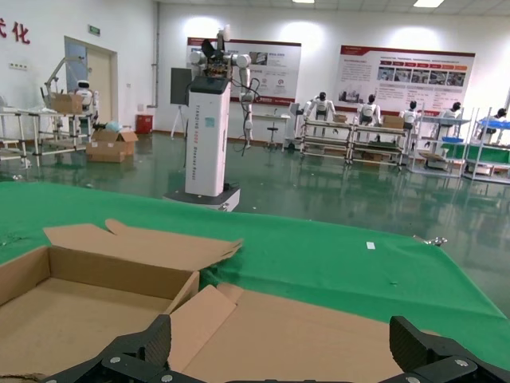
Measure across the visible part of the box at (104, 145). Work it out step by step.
Actual size ~ 73.9 cm
Endpoints: (87, 145), (134, 147)
Size in the image = sqrt((134 - 87)**2 + (147 - 145)**2) = 47 px
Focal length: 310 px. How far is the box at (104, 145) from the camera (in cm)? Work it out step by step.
Depth = focal length * actual size / size in the image = 310 * 73.9 / 47 = 487.4 cm
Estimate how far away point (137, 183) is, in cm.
392.1
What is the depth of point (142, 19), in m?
6.582
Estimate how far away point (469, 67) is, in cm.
568.9
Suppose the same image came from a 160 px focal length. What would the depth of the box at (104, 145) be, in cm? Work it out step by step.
Depth = focal length * actual size / size in the image = 160 * 73.9 / 47 = 251.6 cm
